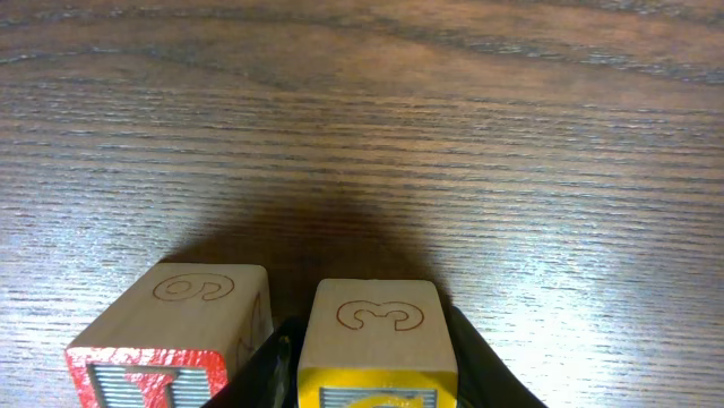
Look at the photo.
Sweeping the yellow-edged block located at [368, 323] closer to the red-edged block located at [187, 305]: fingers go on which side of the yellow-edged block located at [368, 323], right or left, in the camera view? right
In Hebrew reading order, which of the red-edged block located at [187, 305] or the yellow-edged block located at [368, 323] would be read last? the red-edged block
